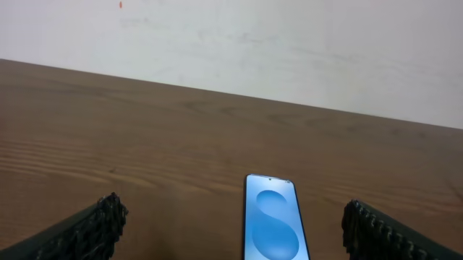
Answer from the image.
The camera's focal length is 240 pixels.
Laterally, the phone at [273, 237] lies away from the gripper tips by 4.7 centimetres to the right.
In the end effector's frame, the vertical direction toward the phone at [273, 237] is down.
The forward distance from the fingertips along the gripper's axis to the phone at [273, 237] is 11.7 centimetres.
